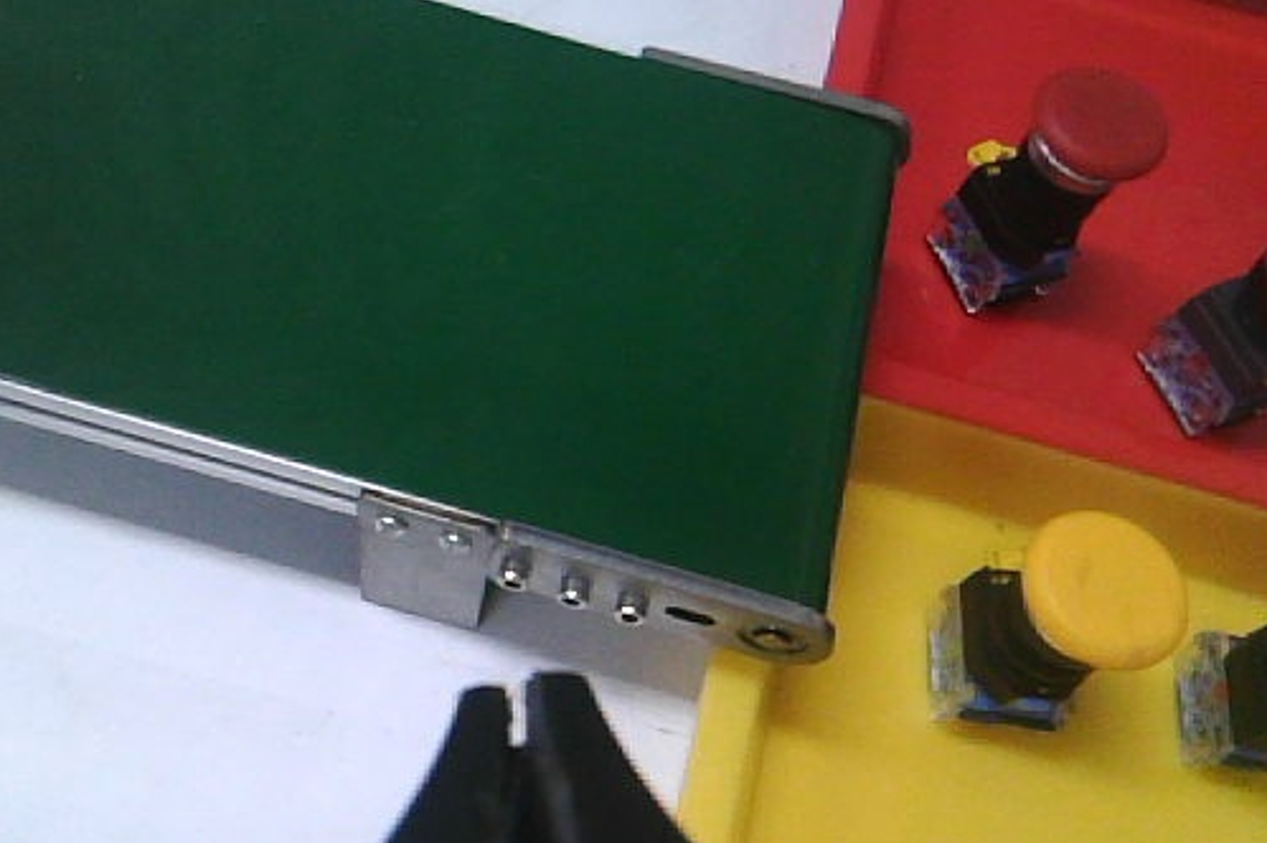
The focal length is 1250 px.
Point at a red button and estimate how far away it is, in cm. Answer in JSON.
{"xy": [1105, 125], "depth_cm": 34.4}
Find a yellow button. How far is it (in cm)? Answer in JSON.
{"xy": [1105, 592], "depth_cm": 28.4}
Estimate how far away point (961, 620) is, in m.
0.330
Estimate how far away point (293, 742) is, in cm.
32.9
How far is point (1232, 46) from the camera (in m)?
0.470
